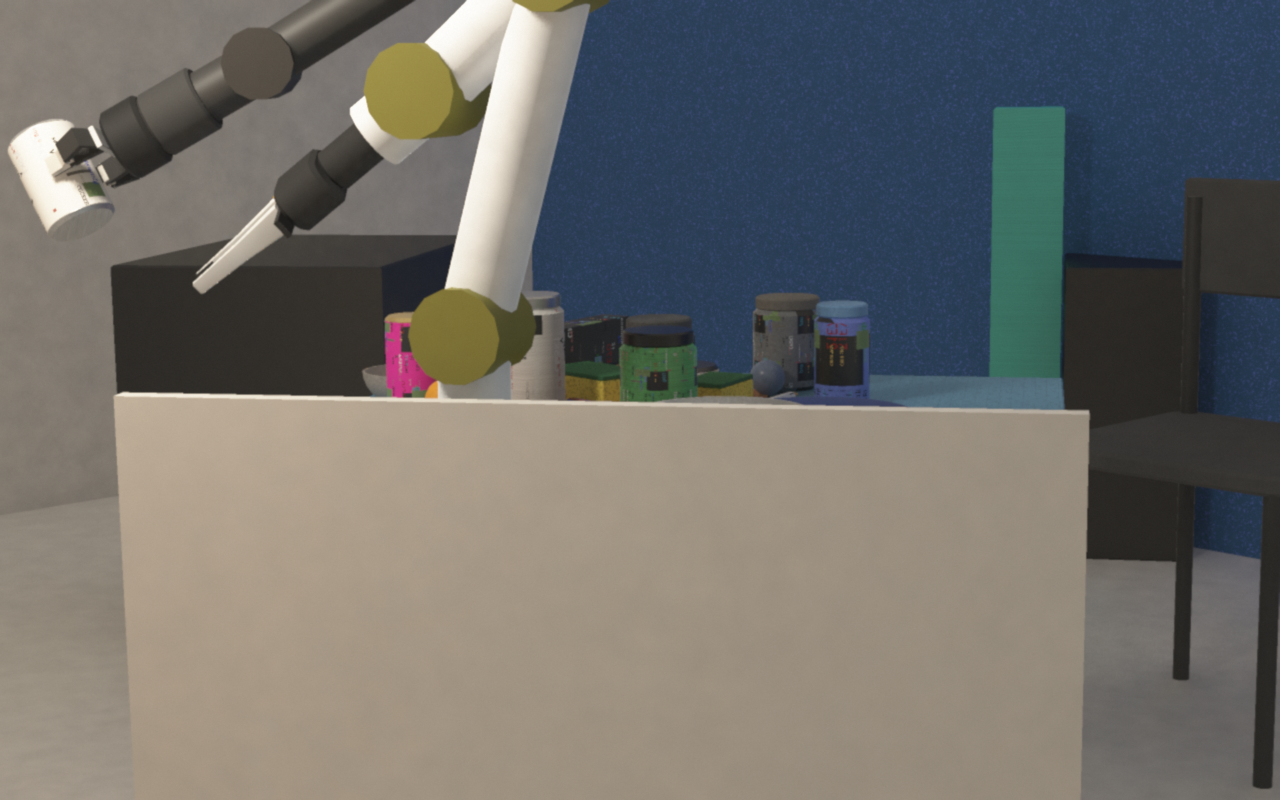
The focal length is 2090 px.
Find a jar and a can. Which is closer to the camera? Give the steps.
Jar: pixel (787, 336), depth ≈ 256.0 cm
Can: pixel (65, 193), depth ≈ 215.3 cm
Comparison: 215.3 < 256.0
Answer: can
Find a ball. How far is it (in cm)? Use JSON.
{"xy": [767, 377], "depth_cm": 253.0}
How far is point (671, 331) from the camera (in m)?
2.21
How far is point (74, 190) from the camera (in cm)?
215.6
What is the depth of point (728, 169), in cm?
541.4
